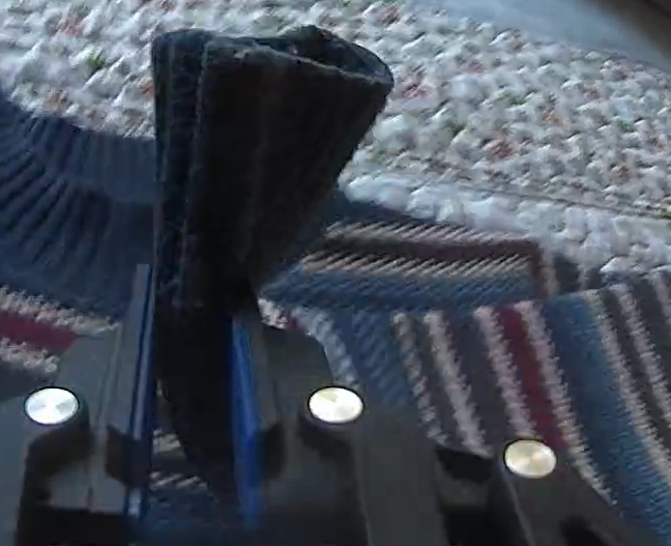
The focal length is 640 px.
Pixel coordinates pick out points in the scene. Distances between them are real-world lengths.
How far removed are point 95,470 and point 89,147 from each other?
0.195 metres

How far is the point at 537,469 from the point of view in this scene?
0.255 ft

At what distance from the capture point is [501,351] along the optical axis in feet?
0.847

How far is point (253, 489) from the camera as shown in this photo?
79 millimetres

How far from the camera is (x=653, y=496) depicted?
24.6 centimetres

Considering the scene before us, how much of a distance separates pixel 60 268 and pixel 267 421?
5.99 inches

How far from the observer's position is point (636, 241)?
0.357 meters

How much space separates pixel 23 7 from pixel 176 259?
0.812 ft

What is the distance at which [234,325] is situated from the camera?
109 millimetres

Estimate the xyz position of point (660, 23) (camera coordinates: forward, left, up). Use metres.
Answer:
(0.512, -0.319, 0.209)

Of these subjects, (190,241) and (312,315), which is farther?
(312,315)

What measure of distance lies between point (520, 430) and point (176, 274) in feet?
0.579

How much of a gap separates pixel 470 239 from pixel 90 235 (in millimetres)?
167

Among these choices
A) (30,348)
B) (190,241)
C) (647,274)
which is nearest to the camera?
(190,241)

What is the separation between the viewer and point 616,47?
456mm

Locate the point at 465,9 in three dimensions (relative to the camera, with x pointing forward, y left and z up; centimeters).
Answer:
(40.8, -9.6, 17.5)

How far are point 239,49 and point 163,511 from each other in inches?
5.73

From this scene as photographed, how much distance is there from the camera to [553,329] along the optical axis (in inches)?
10.76

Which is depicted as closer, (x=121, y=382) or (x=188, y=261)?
(x=121, y=382)

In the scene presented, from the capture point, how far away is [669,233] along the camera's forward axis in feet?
1.218

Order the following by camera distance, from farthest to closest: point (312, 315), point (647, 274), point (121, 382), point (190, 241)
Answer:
point (647, 274) → point (312, 315) → point (190, 241) → point (121, 382)

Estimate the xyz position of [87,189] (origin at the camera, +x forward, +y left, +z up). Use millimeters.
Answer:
(230, 95, 31)

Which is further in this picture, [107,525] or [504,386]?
[504,386]
